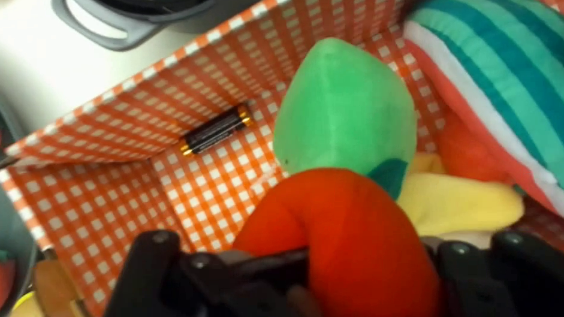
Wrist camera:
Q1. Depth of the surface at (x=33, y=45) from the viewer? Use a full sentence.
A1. From the lens, the surface at (x=33, y=45) is about 287 mm away.

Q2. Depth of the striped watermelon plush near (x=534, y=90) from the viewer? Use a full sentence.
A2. From the lens, the striped watermelon plush near (x=534, y=90) is about 191 mm away.

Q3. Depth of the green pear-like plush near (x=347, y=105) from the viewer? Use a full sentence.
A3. From the lens, the green pear-like plush near (x=347, y=105) is about 179 mm away.

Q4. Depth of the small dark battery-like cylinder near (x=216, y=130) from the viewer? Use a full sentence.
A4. From the lens, the small dark battery-like cylinder near (x=216, y=130) is about 269 mm away.

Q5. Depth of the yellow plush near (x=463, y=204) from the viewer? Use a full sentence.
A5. From the lens, the yellow plush near (x=463, y=204) is about 220 mm away.

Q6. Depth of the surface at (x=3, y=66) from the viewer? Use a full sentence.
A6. From the lens, the surface at (x=3, y=66) is about 290 mm away.

